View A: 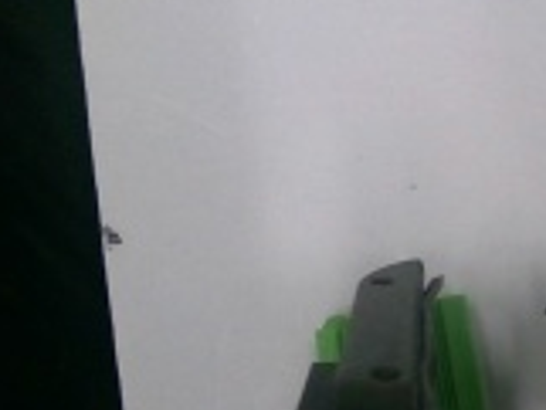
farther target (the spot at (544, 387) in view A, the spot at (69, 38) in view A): The spot at (69, 38) in view A
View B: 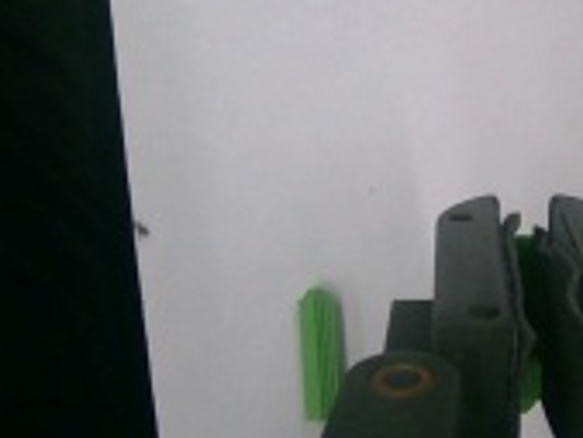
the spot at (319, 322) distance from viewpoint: 150 mm
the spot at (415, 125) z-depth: 153 mm
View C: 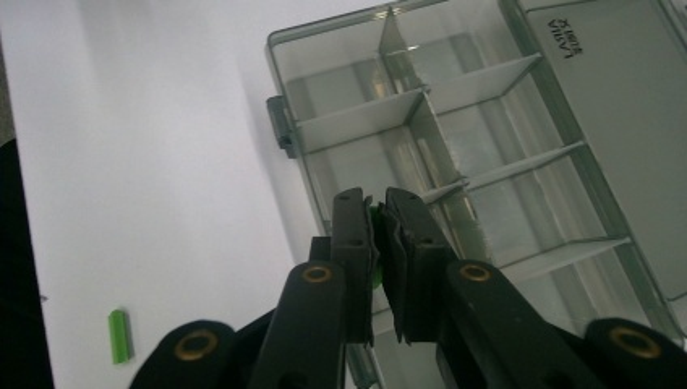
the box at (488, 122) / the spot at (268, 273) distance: 155 mm
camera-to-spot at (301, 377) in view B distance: 154 mm
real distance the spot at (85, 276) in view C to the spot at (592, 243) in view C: 259 mm
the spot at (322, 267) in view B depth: 155 mm
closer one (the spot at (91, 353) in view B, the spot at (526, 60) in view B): The spot at (526, 60) in view B
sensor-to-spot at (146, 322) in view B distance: 162 mm
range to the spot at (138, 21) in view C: 214 mm
